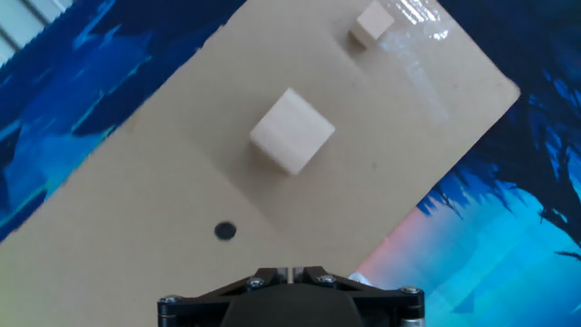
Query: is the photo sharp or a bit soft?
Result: a bit soft and blurry
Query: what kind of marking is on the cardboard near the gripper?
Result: a black round spot
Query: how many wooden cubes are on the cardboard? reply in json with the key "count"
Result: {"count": 2}
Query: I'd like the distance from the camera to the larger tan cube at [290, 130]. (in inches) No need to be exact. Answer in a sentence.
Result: The image puts the larger tan cube at [290, 130] at a depth of 15in.
